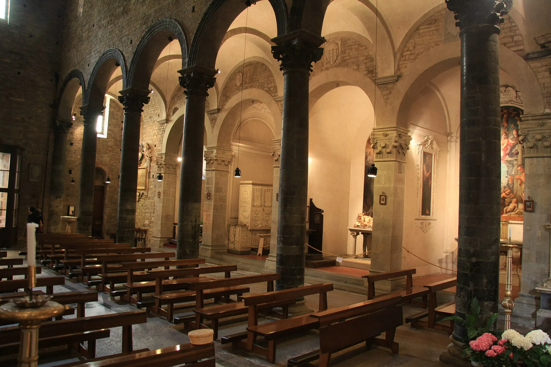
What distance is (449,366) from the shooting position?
4734 mm

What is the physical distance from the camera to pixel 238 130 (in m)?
16.2

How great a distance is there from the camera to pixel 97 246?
10.3 metres

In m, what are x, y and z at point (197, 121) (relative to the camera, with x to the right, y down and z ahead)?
(-1.88, -1.51, 9.85)

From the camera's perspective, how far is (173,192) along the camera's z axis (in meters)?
17.7

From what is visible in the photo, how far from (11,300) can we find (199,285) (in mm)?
3689

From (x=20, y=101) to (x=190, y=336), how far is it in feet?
60.2

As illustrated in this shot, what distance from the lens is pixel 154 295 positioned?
243 inches

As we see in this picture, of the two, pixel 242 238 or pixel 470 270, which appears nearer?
pixel 470 270

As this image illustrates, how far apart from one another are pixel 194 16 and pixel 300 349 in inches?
332

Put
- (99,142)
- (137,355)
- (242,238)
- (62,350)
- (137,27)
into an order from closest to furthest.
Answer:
1. (137,355)
2. (62,350)
3. (137,27)
4. (242,238)
5. (99,142)

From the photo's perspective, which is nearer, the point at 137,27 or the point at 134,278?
the point at 134,278

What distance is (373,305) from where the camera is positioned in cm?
499

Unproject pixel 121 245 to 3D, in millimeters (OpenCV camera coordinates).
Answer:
(-3980, 1596, 10484)

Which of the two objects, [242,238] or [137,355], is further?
[242,238]

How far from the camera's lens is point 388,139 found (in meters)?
10.2

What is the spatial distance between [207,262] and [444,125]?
28.9 feet

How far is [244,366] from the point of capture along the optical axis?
179 inches

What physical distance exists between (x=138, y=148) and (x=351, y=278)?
7629 millimetres

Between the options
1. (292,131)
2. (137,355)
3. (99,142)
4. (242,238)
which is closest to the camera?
(137,355)

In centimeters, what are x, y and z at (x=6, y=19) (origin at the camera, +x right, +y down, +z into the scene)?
(-1129, -687, 1705)

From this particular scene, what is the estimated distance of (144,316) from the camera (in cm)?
389

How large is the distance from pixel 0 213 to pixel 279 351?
14860 mm
